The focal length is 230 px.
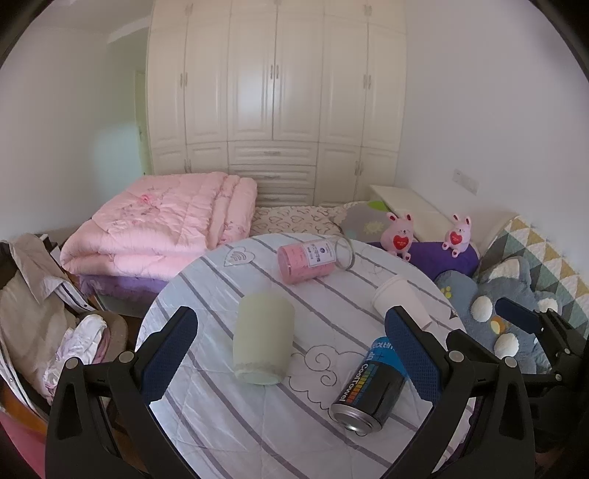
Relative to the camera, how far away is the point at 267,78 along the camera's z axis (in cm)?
149.5

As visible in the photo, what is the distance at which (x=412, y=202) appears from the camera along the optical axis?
1443mm

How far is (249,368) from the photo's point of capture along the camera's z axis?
20.9 cm

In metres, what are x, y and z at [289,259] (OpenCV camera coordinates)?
(-0.001, 0.027, 0.362)

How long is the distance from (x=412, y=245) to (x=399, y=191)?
1.079 metres

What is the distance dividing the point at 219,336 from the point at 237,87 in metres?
1.900

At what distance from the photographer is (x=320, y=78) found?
150.3 cm

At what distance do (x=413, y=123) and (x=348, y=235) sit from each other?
1217mm

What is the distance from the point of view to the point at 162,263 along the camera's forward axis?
0.799 m

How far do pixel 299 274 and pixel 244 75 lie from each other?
1836 millimetres

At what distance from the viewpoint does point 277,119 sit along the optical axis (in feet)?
5.548

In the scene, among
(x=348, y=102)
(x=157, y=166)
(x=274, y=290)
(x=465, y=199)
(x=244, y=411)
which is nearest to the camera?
(x=244, y=411)

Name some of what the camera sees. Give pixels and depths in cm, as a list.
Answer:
- pale green frosted cup (263, 340): 23.2 cm
- folded pink quilt (158, 228): 81.6 cm

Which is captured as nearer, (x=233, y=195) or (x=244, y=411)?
(x=244, y=411)

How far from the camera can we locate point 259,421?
19.4 centimetres

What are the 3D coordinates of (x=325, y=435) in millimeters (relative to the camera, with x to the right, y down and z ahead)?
(40, 212, 180)

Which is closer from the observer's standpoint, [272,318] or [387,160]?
[272,318]

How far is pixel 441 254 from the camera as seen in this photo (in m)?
0.722
